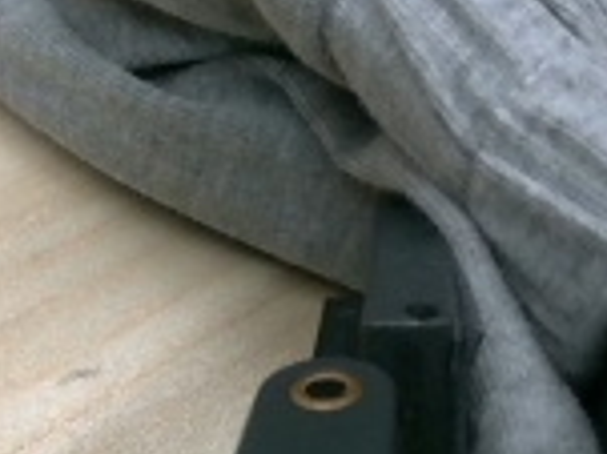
- depth to point (118, 170): 0.106 metres
- depth to point (472, 50): 0.088 metres
- depth to point (432, 118): 0.089 metres
- depth to point (154, 162): 0.102 metres
- depth to point (604, 166): 0.083 metres
- depth to point (158, 391): 0.114 metres
- camera depth of point (2, 14): 0.107 metres
- Euclidean point (432, 118)–point (2, 14): 0.053 metres
